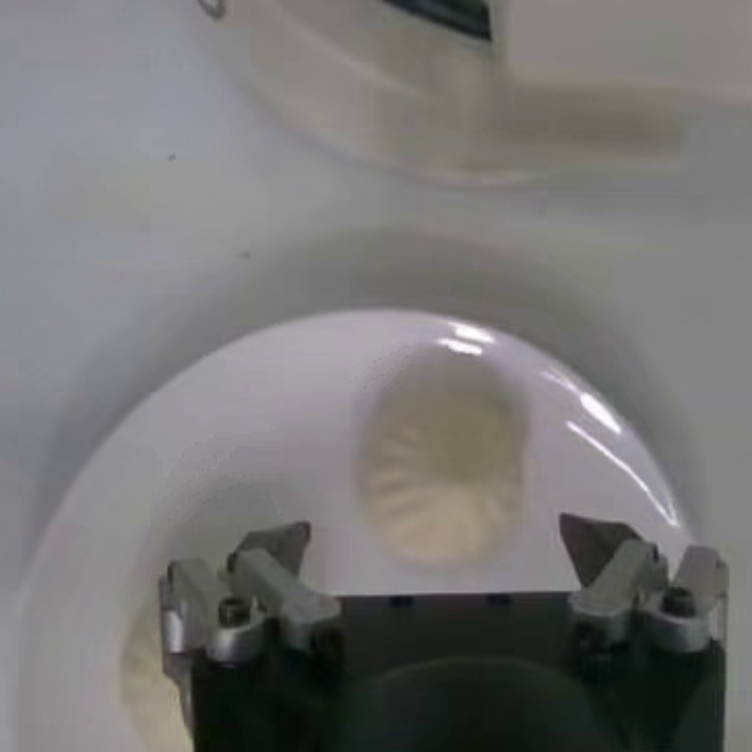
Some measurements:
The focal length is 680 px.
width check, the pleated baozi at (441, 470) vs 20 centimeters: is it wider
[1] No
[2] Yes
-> [1]
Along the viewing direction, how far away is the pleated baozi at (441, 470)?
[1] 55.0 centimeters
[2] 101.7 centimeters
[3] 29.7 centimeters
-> [3]
